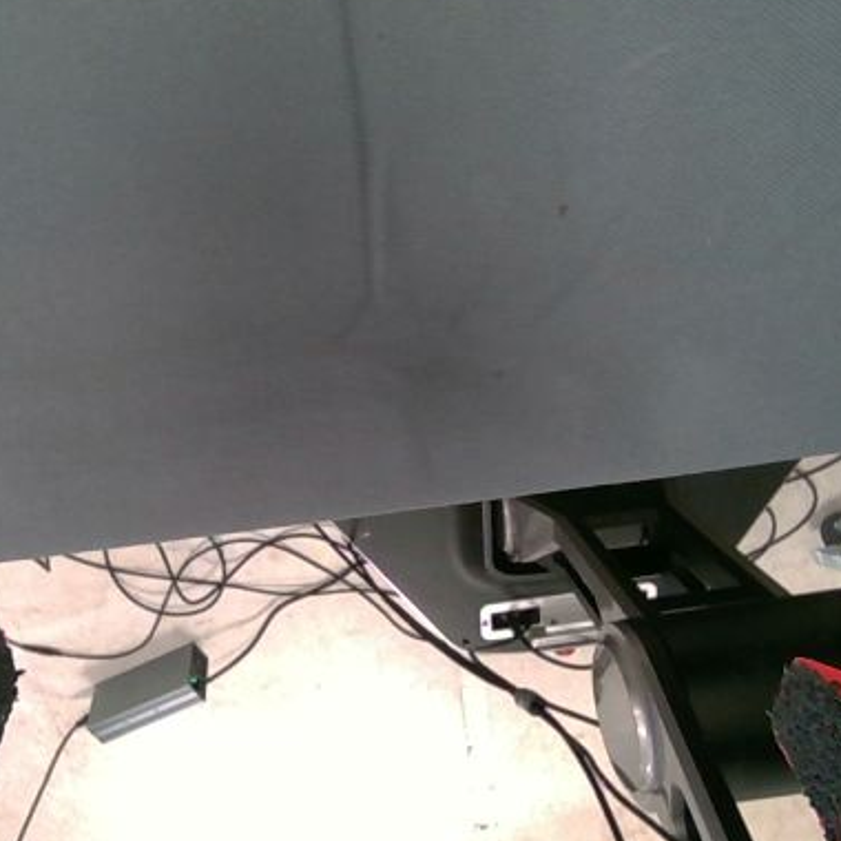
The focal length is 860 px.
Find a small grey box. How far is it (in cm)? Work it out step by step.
Pixel: (162, 684)
Edges: (90, 716), (206, 667)
Apparent span = √((206 - 90)² + (716 - 667)²) = 126 px
True span ≈ 21.1 cm
Depth = focal length · true span / apparent span = 860 · 21.1 / 126 = 144.0 cm
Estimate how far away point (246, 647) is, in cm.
144.1
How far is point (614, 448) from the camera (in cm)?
24.5
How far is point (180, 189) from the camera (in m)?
0.200
